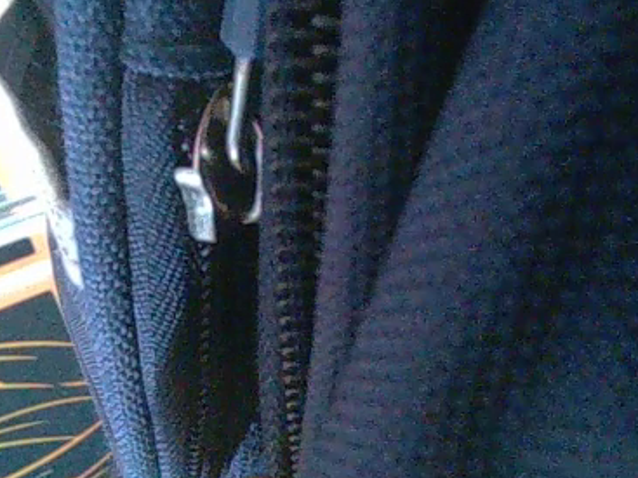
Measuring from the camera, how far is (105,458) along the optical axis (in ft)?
2.179

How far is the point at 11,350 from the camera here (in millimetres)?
690

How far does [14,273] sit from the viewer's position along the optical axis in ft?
2.363

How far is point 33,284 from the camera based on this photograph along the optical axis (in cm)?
71.9

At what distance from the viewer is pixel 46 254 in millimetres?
735

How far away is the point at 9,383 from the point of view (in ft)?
2.220
